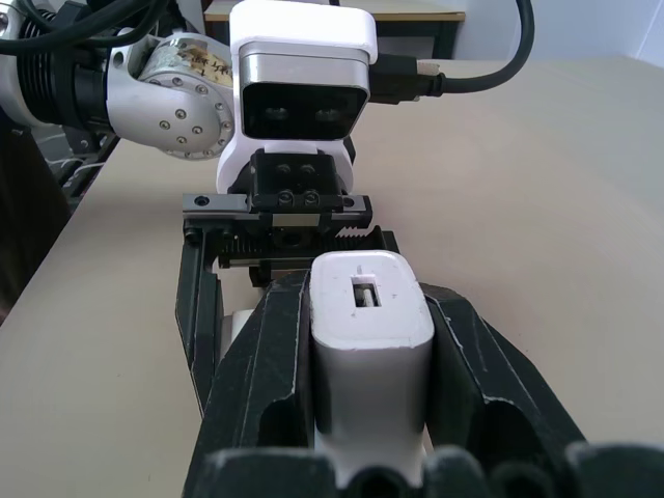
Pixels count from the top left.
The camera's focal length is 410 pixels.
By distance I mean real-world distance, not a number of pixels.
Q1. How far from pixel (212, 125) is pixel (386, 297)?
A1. 19.0 cm.

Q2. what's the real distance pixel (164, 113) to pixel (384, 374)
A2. 21.0 cm.

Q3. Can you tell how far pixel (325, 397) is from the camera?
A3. 7.4 cm.

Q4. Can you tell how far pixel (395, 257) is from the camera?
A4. 9.1 cm.

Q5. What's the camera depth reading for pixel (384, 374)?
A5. 7.1 cm.

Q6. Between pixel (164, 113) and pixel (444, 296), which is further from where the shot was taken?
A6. Pixel (164, 113).

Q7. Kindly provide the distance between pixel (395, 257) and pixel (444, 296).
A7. 1.5 cm.

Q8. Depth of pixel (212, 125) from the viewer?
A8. 23.3 cm.

